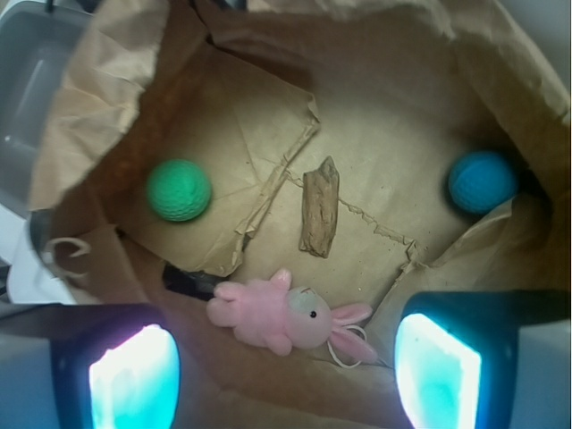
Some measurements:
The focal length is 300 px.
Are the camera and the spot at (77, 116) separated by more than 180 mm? no
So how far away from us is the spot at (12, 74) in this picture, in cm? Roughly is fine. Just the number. 29
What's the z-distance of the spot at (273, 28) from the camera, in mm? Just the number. 181
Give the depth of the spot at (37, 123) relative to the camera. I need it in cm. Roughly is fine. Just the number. 30
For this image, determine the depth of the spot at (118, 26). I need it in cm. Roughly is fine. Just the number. 10
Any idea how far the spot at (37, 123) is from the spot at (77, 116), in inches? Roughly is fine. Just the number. 11
